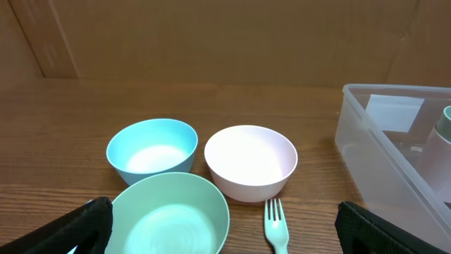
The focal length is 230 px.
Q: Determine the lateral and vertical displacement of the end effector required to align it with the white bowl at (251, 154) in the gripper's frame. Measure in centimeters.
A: In the tool frame, pointing the fingers straight at the white bowl at (251, 154) calls for a shift of 3.8 cm right and 11.6 cm down.
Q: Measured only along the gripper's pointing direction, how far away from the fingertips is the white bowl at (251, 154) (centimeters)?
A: Depth-wise, along the approach, the white bowl at (251, 154) lies in front of the fingers by 22.1 cm.
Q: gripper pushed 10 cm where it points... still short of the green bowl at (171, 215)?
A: yes
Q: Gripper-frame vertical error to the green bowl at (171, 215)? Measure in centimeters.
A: The gripper's vertical error to the green bowl at (171, 215), expressed in its own frame, is 13.4 cm down.
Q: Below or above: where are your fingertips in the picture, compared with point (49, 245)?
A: In the picture, the fingertips are above point (49, 245).
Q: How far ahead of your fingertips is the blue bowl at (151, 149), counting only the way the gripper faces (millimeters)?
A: Along where the gripper points, the separation between its tips and the blue bowl at (151, 149) is 237 mm.
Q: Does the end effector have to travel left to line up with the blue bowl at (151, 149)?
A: yes
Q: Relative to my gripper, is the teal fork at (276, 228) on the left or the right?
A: Relative to the end effector, the teal fork at (276, 228) falls on the right.
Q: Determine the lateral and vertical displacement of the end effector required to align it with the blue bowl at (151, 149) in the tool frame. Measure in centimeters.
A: To center the blue bowl at (151, 149) on the tool axis, the gripper moves 11.8 cm left and 11.6 cm down.
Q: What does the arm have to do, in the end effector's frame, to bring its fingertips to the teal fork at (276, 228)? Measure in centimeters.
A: Using the gripper's own axes, the move from the fingertips to the teal fork at (276, 228) is 5.5 cm right, 13.4 cm down and 10.2 cm forward.
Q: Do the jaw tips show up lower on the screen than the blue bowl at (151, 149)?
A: Yes.
